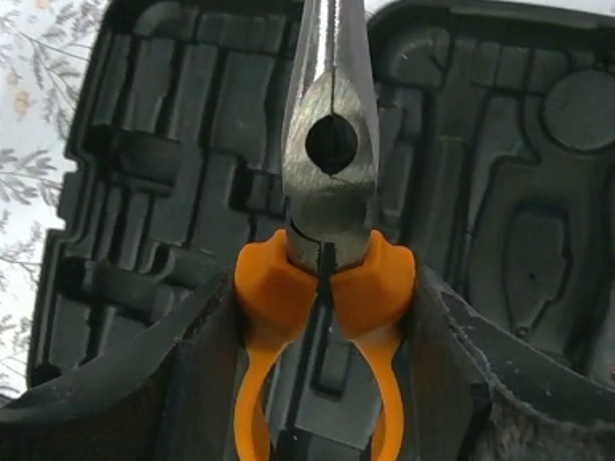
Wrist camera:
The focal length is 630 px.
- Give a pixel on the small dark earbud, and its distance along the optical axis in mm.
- not in view
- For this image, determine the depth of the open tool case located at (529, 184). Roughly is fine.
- 276 mm
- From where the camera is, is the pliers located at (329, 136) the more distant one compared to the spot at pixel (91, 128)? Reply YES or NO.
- NO
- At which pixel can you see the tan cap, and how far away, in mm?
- no tan cap visible
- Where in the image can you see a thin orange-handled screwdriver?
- not in this picture
